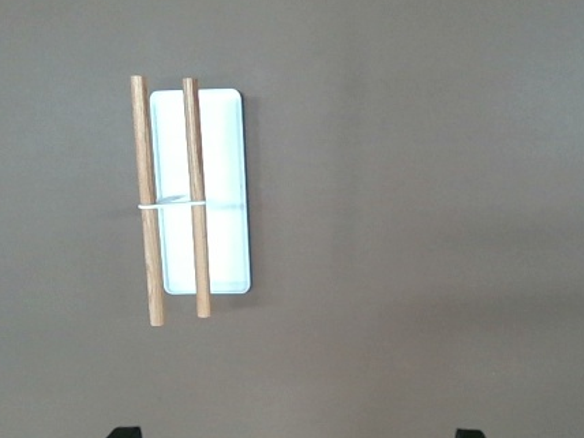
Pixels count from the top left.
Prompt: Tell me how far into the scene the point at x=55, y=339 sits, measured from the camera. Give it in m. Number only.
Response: 0.690

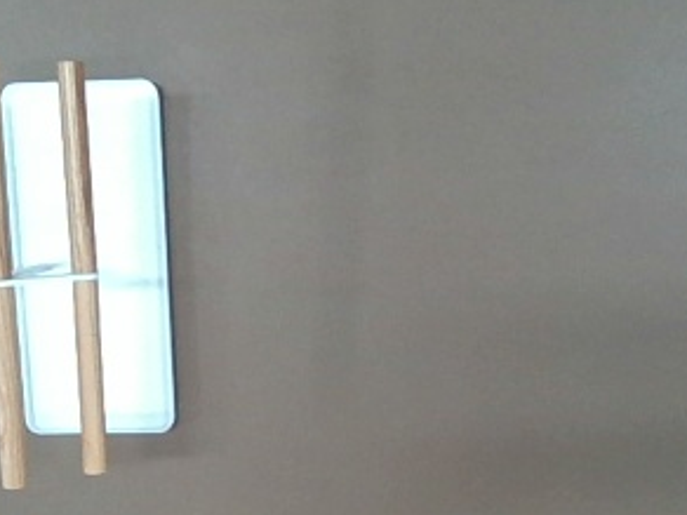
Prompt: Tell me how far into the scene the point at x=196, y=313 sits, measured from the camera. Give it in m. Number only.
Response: 0.635

